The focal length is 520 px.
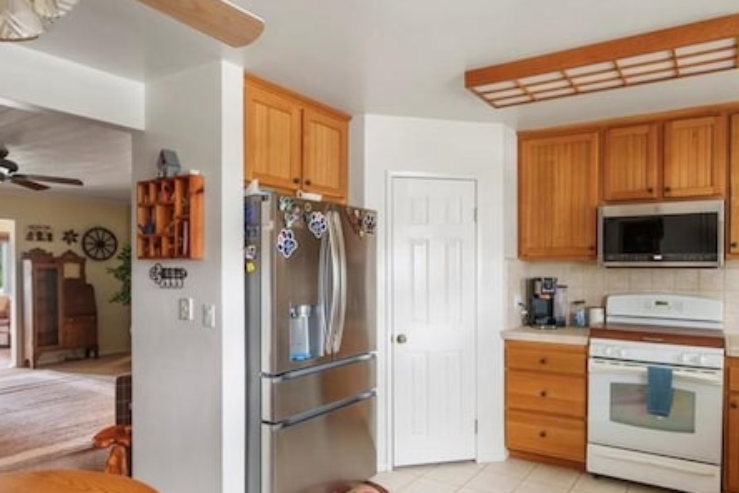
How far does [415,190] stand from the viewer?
347 centimetres

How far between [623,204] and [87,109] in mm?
3147

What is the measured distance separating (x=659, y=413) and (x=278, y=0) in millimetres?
2899

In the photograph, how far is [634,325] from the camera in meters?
3.32

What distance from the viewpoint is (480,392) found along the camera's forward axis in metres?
3.47

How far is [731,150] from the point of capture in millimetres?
2946

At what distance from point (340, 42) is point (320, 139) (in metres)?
0.96

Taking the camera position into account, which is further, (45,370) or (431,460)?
(45,370)

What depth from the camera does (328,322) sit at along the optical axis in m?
2.85

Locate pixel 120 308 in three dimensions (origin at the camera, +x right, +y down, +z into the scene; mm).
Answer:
(-3907, 997, 8527)

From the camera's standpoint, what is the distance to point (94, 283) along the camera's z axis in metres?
8.13

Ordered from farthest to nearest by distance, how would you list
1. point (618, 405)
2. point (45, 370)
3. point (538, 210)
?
point (45, 370), point (538, 210), point (618, 405)

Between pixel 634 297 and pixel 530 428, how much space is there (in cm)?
115

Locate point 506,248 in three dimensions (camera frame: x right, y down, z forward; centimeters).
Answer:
(98, 2, 359)

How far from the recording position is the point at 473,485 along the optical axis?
310 centimetres

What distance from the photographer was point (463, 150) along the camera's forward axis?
3.51 m

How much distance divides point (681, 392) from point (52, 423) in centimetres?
492

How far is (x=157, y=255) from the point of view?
2741mm

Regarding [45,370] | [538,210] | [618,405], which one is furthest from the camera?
[45,370]

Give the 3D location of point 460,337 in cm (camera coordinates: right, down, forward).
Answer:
(63, 62, 348)

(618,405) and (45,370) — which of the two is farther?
(45,370)

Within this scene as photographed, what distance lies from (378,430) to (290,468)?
85 centimetres

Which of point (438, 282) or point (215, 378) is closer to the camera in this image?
point (215, 378)
